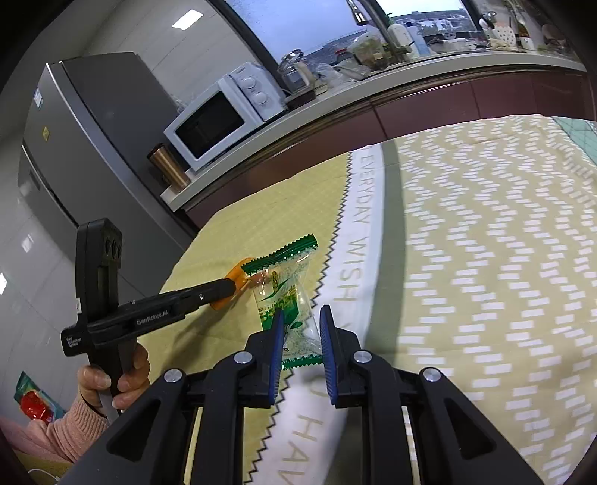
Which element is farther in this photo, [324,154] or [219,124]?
[219,124]

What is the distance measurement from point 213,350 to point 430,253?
0.215 m

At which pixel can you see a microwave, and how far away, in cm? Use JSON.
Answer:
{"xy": [224, 119], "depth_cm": 70.8}

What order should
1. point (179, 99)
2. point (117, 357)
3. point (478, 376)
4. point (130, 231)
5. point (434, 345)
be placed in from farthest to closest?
point (179, 99) → point (130, 231) → point (117, 357) → point (434, 345) → point (478, 376)

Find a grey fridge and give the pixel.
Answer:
[86,123]

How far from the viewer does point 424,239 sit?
165mm

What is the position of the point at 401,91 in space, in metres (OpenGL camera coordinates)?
(0.274, 0.448, -0.452)

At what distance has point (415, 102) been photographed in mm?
462

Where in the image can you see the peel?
(239, 272)

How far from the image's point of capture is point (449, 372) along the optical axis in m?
0.094

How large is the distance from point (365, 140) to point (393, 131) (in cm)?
9.0

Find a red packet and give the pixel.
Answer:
(36,405)

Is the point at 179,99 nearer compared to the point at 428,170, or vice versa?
the point at 428,170

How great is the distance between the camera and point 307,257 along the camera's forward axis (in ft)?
0.461

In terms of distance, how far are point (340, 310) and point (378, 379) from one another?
101 millimetres

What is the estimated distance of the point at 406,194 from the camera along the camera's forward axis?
0.211 meters

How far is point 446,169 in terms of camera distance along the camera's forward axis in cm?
20.1

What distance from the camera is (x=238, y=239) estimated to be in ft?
1.132

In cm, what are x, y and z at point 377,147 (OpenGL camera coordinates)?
(11.3, 15.9, -29.0)

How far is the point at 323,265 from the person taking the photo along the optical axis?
0.685ft

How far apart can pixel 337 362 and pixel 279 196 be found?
33.0cm
